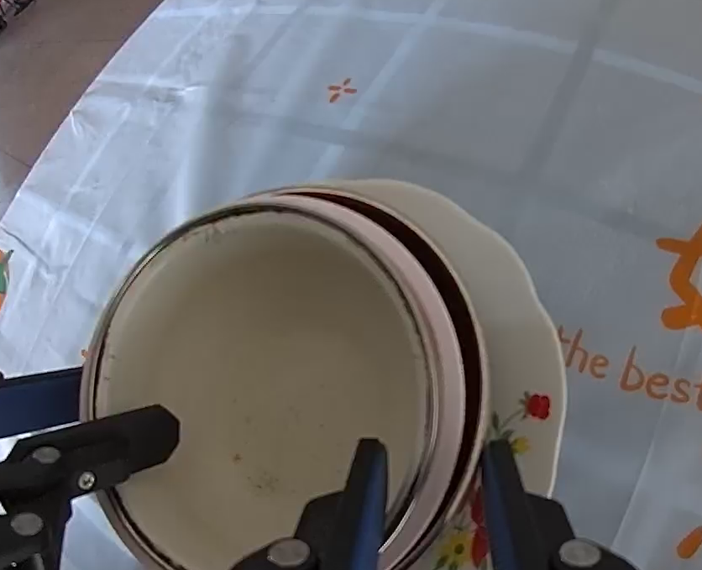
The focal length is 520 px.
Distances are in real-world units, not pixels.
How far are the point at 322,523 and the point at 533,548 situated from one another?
3.9cm

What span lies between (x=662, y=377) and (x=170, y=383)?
0.604 ft

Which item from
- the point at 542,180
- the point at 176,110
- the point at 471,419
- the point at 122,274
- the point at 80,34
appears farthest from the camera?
the point at 80,34

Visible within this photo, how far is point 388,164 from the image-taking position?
260 mm

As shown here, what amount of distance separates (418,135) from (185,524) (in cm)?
21.3

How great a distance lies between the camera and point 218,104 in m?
0.329

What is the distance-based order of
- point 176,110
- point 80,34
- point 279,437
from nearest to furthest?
1. point 279,437
2. point 176,110
3. point 80,34

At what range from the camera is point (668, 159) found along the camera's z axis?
0.212m

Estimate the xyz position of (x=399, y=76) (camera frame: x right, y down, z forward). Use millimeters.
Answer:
(25, -124, 286)

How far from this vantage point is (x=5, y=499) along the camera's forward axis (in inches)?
3.44

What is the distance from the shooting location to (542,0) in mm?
283

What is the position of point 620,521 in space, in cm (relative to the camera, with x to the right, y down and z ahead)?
(9.9, 8.9, 15.9)

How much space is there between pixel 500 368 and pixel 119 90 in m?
0.396

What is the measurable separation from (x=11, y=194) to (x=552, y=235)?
8.299 ft

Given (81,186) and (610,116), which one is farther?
(81,186)

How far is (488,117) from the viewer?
0.833ft

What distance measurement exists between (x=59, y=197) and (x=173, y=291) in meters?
0.282

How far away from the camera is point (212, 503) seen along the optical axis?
6.03 inches

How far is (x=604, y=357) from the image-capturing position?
0.187 m

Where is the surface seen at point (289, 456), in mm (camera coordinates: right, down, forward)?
(-21, 55, 161)

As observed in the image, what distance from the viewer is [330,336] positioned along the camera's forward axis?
0.160 metres

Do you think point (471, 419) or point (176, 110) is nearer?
point (471, 419)

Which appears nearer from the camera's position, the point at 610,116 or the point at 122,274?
the point at 610,116
